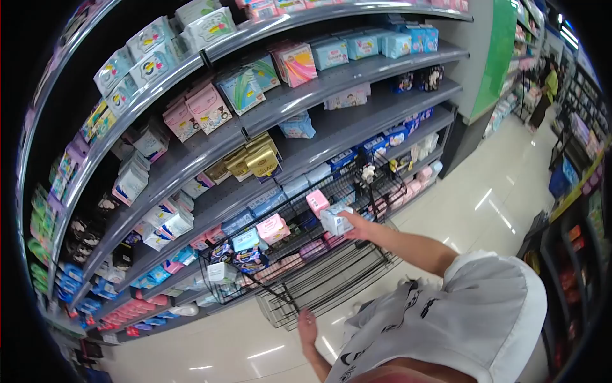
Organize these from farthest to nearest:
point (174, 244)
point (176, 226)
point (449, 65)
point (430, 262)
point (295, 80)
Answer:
point (449, 65) → point (174, 244) → point (176, 226) → point (295, 80) → point (430, 262)

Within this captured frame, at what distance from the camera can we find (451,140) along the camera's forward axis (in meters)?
1.283

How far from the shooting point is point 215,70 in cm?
51.9

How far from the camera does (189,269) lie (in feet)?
2.846

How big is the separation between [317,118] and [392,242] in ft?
2.040

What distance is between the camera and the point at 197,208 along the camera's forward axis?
68.5cm

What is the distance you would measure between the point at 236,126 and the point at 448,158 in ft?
5.624

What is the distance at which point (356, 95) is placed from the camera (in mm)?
771

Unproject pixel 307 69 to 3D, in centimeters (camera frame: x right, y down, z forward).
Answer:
(-3.1, -37.7, 51.3)

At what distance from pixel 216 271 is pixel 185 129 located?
549 mm

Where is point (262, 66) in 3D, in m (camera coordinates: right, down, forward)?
(-0.167, -0.382, 0.490)

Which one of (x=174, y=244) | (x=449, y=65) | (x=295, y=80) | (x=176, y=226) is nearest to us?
(x=295, y=80)

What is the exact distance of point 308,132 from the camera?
72.7 cm

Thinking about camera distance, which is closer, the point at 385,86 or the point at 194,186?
the point at 194,186

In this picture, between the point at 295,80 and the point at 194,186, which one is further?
the point at 194,186

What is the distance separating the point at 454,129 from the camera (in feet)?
4.125

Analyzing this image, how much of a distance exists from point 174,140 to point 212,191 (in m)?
0.264

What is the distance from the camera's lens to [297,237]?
1141mm

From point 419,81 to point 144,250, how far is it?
59.89 inches

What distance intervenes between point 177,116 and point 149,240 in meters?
0.496

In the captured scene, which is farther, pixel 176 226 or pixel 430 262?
pixel 176 226

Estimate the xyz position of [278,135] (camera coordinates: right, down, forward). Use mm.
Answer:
(-162, -236, 780)

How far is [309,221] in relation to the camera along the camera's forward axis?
3.500 ft
